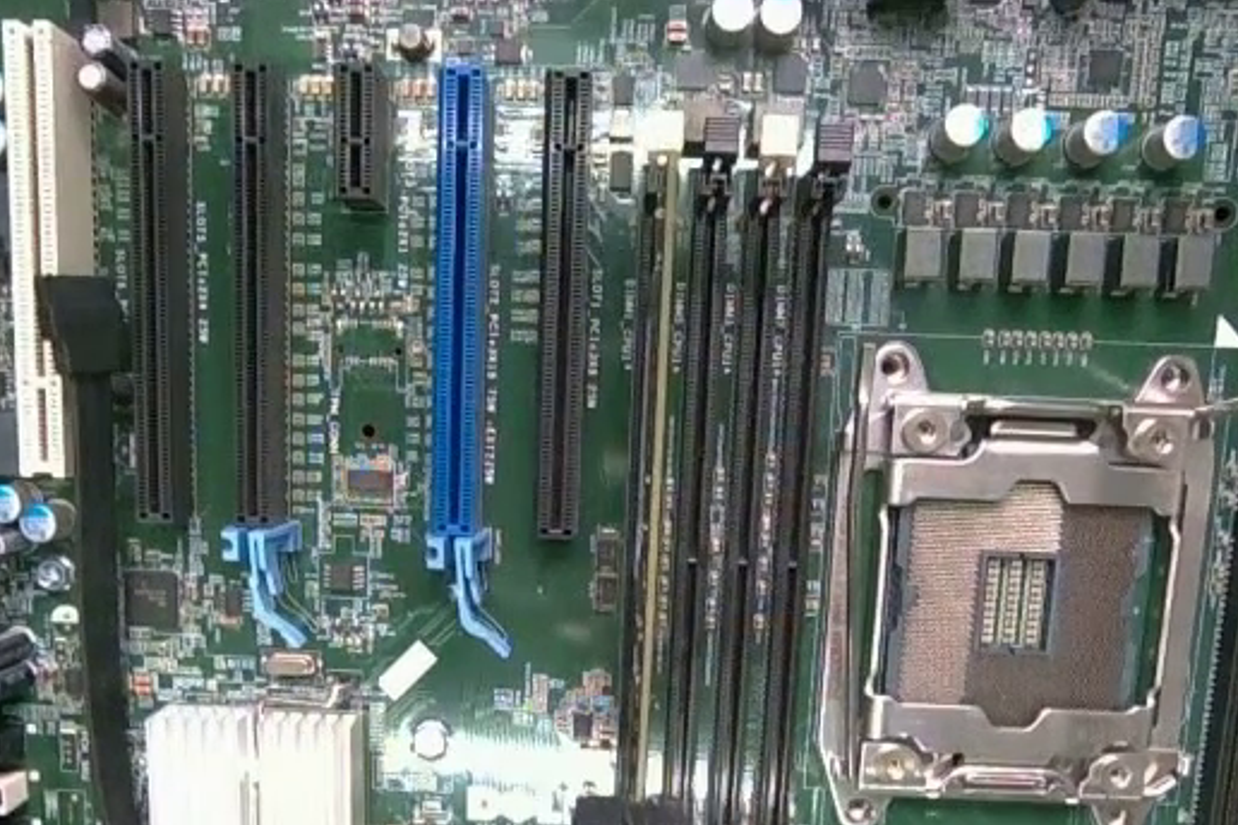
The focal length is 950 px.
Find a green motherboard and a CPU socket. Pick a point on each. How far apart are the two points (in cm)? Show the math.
Green motherboard: pixel (706, 557), depth ≈ 19.8 cm
CPU socket: pixel (1016, 536), depth ≈ 19.4 cm
Offset across the image ≈ 6.4 cm
Depth offset = 19.8 − 19.4 = 0.4 cm
Distance = √(offset across the image² + depth offset²) = √(6.4² + 0.4²) = 6.4 cm
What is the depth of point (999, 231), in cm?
18.6
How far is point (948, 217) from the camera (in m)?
0.188
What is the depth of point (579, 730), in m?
0.205
